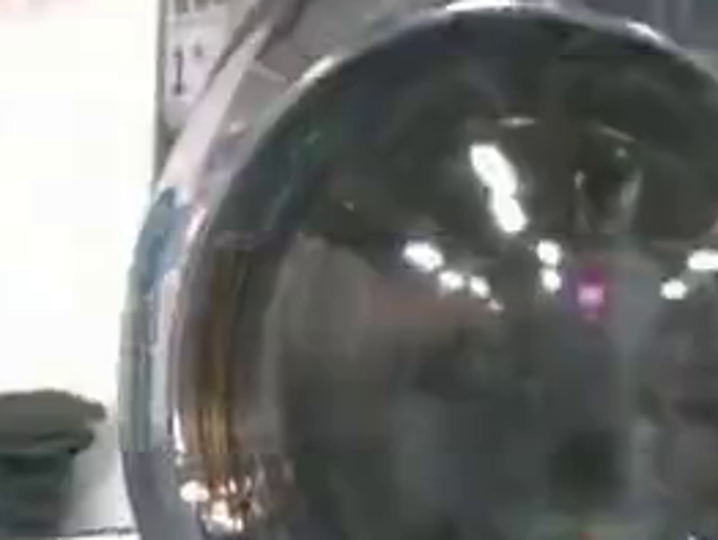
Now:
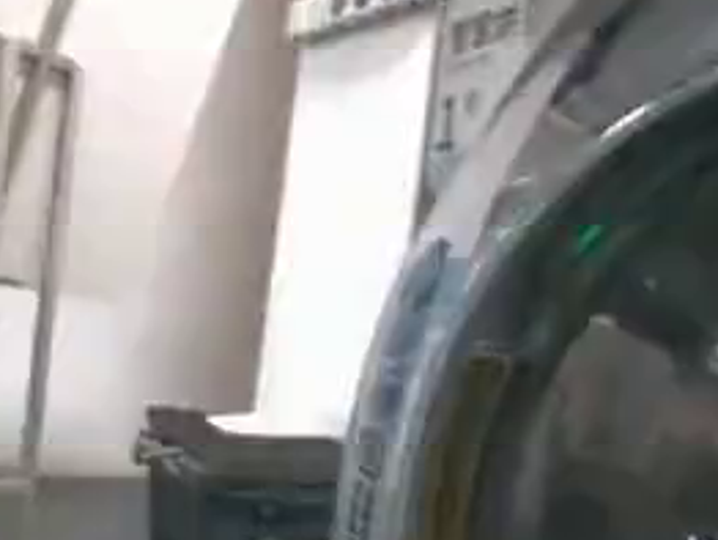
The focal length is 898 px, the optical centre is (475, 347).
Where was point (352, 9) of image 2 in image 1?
out of view
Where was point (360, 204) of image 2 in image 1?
[61, 154]
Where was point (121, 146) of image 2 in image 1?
out of view
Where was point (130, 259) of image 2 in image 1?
out of view
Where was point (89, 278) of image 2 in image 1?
out of view
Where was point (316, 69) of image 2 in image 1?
out of view
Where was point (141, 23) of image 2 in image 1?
out of view
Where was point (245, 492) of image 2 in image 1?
out of view
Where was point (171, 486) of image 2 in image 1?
out of view
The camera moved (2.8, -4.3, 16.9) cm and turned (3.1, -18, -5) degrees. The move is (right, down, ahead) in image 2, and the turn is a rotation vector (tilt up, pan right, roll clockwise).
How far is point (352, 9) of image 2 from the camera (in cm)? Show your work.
Same point in image 1: out of view, so can't triangulate
Estimated depth: about 186.9 cm
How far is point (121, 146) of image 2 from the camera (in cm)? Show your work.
Same point in image 1: out of view, so can't triangulate
Estimated depth: about 155.1 cm
